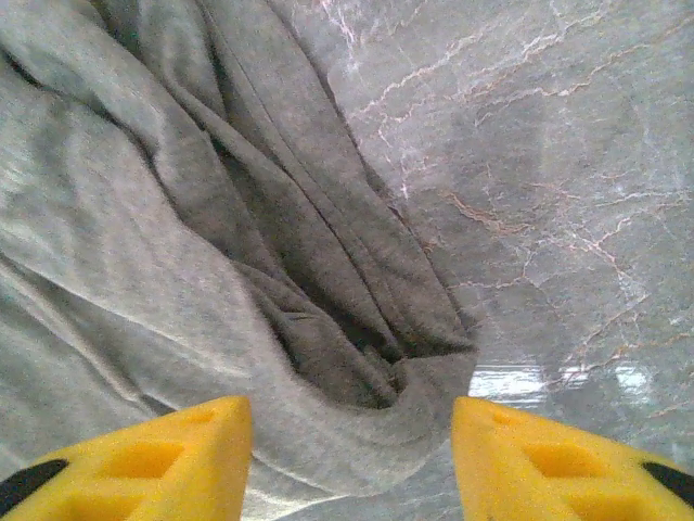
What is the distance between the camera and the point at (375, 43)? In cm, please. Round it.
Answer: 15 centimeters
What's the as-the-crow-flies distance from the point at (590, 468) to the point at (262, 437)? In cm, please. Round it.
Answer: 11 centimeters
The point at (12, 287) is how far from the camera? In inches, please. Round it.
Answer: 7 inches
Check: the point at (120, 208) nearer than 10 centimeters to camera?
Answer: no
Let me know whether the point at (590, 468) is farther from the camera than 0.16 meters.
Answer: no
